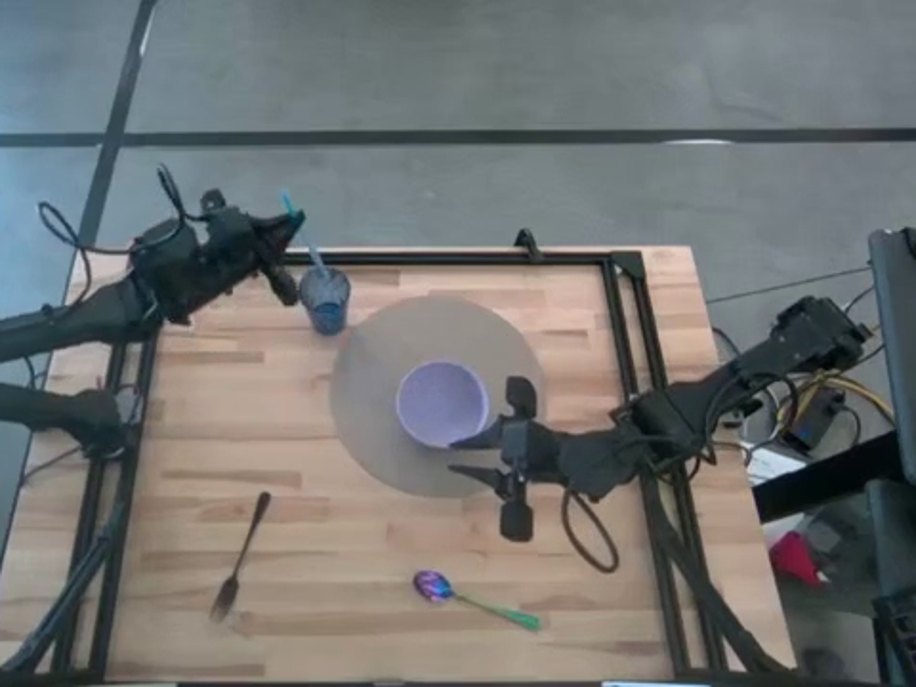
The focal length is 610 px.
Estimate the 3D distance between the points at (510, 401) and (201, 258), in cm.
41.8
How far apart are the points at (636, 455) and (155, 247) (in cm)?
56.2
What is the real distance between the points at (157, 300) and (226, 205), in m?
0.163
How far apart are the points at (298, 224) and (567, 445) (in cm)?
44.2
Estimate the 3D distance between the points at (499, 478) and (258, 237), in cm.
43.2
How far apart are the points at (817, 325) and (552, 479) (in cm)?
32.6
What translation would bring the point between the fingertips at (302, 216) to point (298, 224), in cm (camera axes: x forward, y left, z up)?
-0.7, 0.4, -1.2
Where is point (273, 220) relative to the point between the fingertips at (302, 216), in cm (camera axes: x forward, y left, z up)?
-1.9, 3.6, -0.9
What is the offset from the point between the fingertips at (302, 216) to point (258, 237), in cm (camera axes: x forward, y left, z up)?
-1.8, 5.6, -3.2
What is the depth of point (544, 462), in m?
0.653
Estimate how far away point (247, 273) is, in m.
0.785
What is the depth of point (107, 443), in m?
0.938
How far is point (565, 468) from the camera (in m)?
0.661
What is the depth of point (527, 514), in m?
0.673
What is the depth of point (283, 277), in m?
0.753
